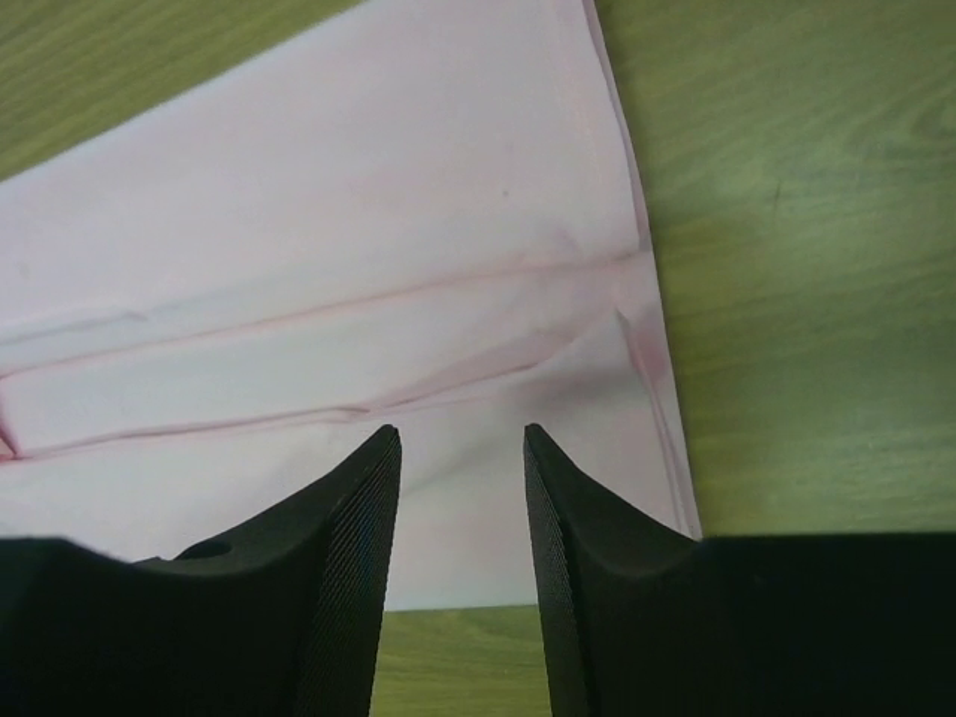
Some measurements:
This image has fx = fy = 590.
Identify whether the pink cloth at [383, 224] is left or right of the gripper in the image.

Left

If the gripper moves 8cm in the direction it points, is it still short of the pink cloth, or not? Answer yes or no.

Yes

